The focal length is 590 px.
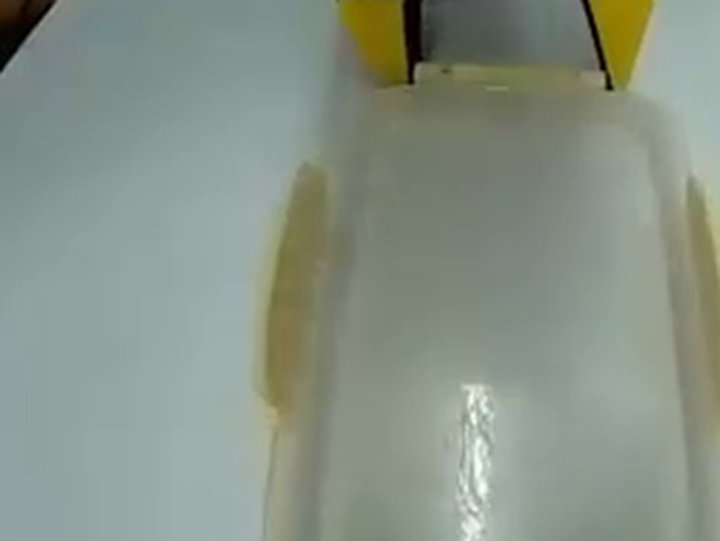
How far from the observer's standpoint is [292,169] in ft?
0.644

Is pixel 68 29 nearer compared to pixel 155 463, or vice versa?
pixel 155 463

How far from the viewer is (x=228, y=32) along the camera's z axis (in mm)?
258

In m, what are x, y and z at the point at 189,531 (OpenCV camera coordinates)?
(-0.046, 0.063, 0.137)

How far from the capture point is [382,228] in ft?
0.567

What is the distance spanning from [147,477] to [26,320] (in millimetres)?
84

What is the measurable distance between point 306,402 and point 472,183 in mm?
81

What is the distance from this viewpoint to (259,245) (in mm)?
181

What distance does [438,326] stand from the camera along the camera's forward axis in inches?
5.99

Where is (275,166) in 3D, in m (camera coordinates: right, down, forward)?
(-0.029, -0.036, 0.198)

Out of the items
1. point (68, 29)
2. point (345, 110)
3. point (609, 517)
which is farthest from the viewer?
point (68, 29)

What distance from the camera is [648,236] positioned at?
157 mm

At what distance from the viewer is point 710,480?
117 mm

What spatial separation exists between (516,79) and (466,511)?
149 mm

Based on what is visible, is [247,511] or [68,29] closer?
[247,511]

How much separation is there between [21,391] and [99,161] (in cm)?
9.7

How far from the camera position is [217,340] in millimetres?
165

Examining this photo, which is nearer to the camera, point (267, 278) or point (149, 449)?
point (149, 449)

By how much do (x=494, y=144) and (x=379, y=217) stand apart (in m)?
0.046

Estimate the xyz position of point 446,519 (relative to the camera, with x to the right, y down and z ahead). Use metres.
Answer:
(0.019, 0.057, 0.125)

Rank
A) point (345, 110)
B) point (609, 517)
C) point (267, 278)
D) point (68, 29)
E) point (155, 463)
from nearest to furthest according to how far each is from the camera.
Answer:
point (609, 517) < point (155, 463) < point (267, 278) < point (345, 110) < point (68, 29)

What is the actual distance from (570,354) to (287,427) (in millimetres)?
75

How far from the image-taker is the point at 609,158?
176 mm
